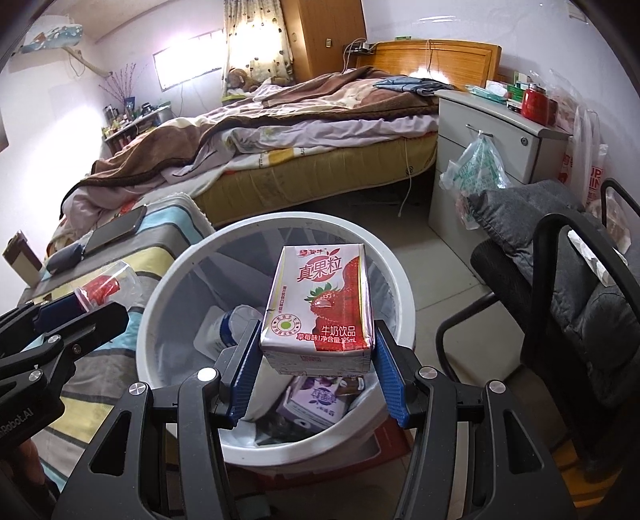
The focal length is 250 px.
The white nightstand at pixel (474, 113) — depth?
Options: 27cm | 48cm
48cm
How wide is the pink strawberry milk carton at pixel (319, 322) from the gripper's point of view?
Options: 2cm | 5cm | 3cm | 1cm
5cm
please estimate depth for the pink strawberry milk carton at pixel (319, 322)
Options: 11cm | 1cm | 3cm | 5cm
11cm
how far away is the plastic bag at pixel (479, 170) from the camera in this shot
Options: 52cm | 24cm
52cm
